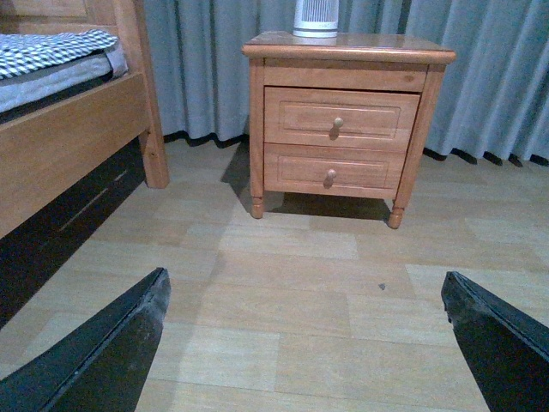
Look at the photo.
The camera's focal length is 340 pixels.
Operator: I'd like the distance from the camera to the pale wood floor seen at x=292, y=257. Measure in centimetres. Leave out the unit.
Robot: 88.4
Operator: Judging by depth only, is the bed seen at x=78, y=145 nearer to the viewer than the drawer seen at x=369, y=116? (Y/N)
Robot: Y
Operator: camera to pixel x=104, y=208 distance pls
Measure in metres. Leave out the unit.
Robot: 1.071
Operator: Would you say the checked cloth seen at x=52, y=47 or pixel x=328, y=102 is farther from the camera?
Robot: pixel x=328, y=102
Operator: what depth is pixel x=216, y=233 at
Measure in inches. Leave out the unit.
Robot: 38.2
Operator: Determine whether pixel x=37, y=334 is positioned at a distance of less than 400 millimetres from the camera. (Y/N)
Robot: N
